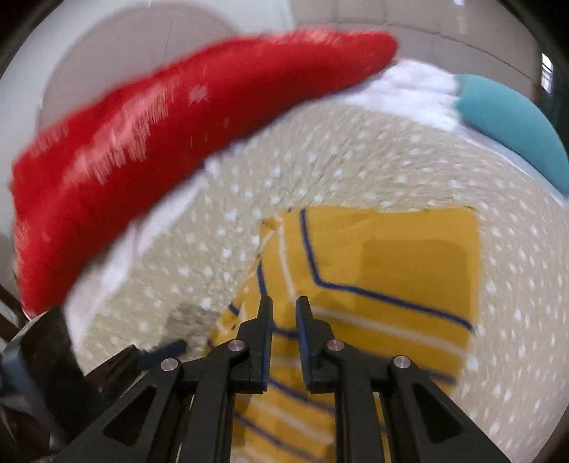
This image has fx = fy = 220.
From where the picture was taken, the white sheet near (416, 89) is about 45.6 cm away.
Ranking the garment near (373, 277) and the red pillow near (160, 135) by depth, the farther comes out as the red pillow.
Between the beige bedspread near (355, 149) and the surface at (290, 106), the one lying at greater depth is the surface at (290, 106).
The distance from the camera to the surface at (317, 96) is 42.4 cm.
